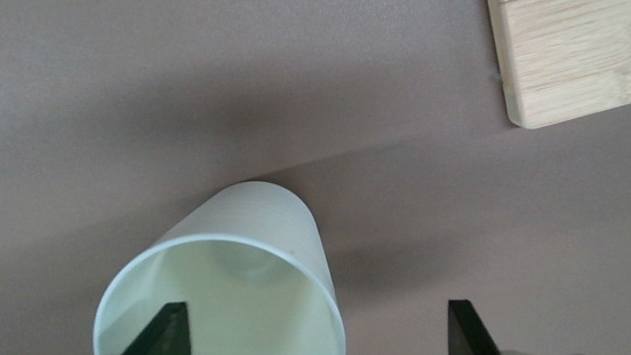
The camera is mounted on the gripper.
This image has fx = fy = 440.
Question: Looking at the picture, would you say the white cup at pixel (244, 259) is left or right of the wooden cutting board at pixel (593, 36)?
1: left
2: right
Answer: 1

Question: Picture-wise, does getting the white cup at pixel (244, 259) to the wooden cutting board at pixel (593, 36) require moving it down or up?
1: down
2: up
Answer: 2

